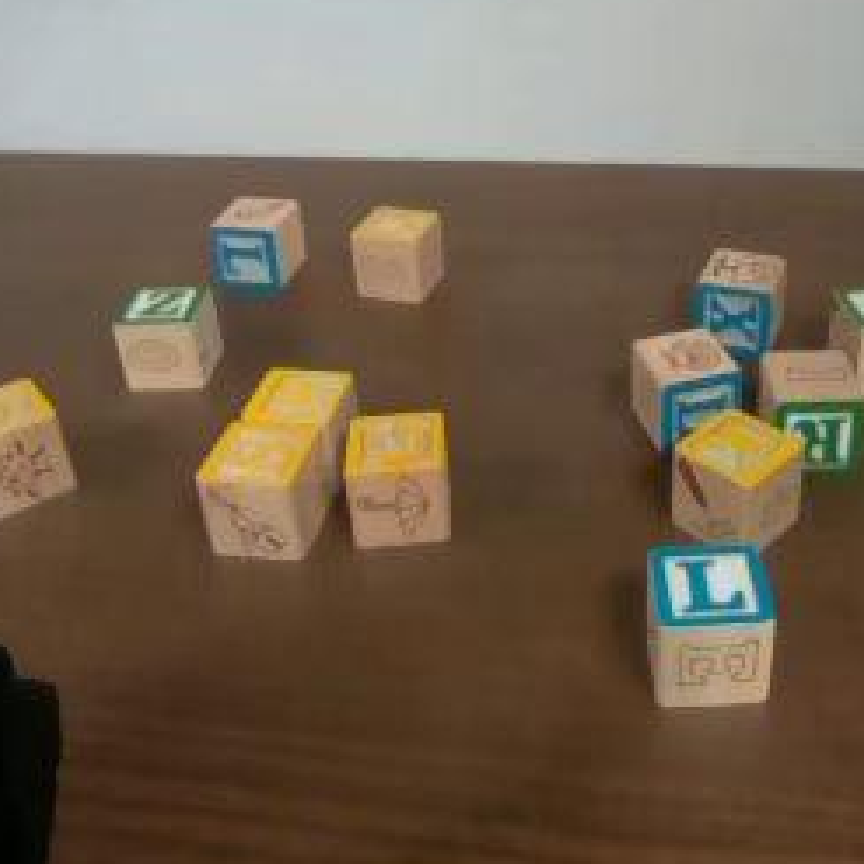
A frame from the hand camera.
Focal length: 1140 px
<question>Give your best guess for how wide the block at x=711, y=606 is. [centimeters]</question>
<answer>around 3.3 centimeters</answer>
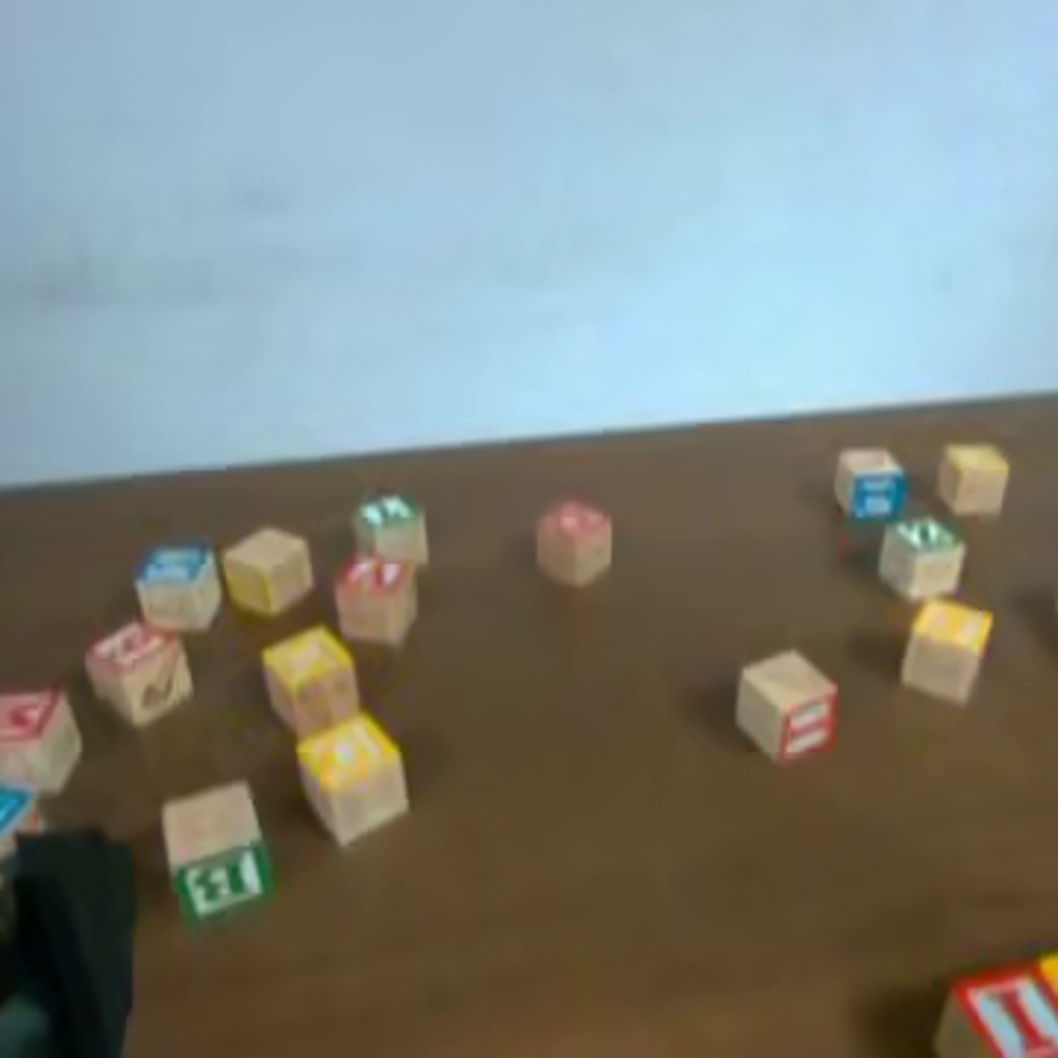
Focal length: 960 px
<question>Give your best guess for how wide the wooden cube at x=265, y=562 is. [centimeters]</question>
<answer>around 4.2 centimeters</answer>
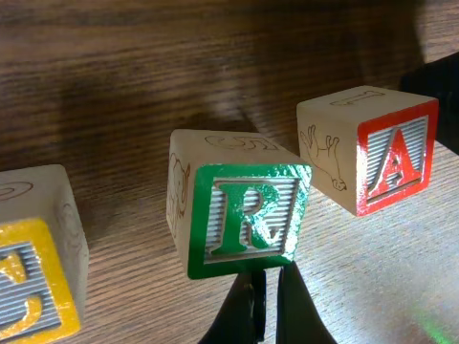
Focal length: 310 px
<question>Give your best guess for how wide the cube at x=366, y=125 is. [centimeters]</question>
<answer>around 4.1 centimeters</answer>
